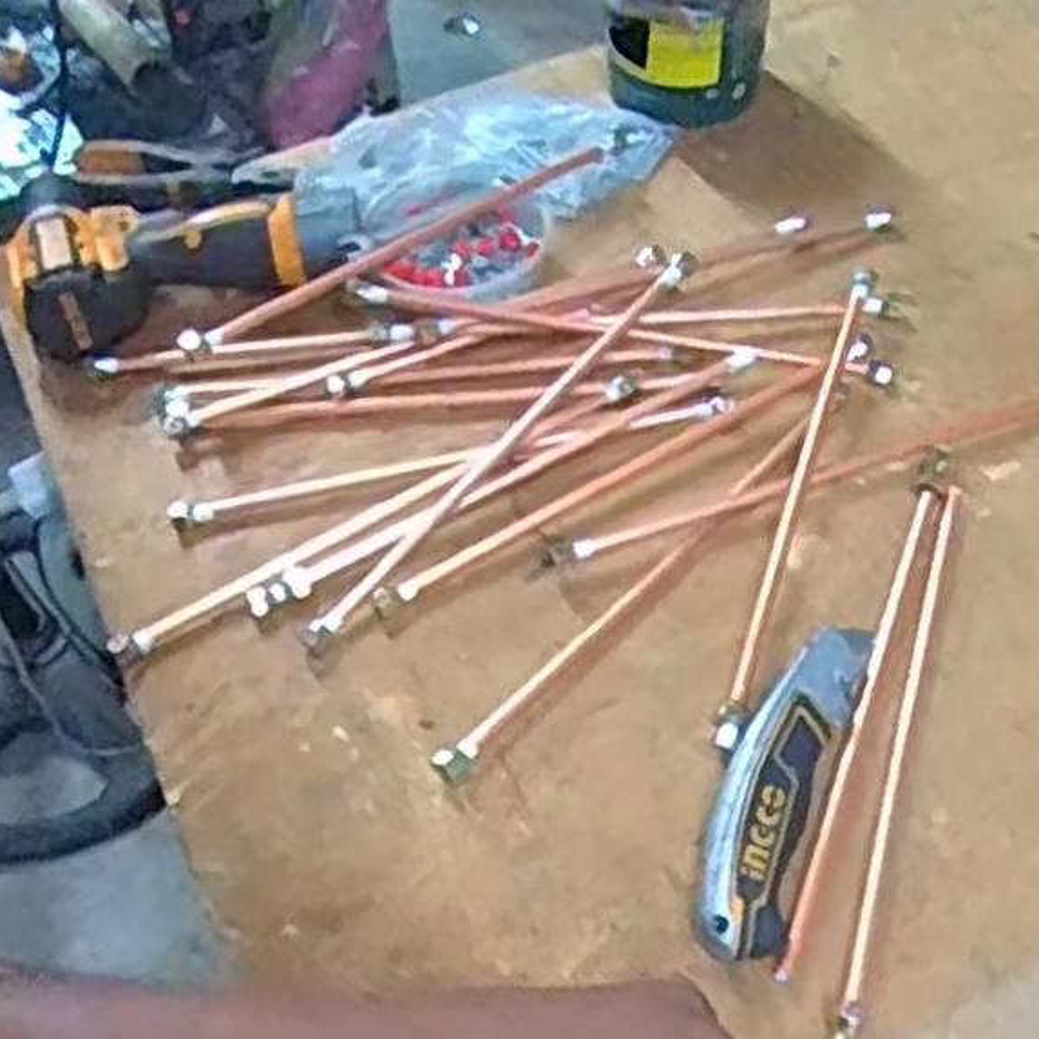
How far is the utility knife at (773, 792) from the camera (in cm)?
58.9
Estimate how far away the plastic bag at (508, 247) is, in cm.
84.3
